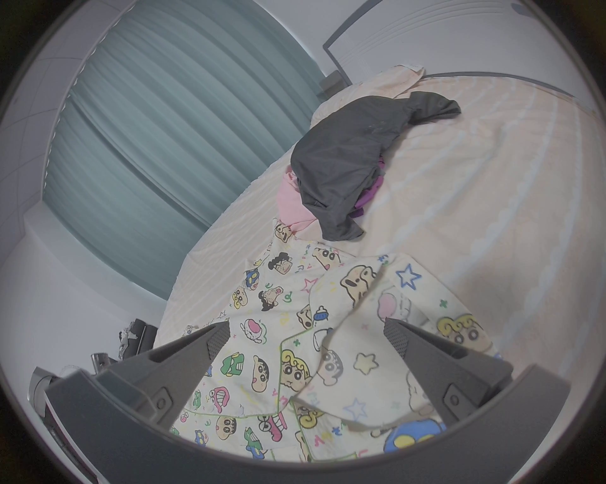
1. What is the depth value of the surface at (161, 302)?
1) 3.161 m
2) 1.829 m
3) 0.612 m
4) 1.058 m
2) 1.829 m
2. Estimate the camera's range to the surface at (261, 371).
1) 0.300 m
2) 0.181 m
2) 0.181 m
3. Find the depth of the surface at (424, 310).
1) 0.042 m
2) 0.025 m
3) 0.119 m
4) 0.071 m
3) 0.119 m
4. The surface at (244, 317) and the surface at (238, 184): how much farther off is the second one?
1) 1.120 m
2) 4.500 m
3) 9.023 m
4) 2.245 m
1) 1.120 m
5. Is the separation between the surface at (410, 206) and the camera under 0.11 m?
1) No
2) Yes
1) No
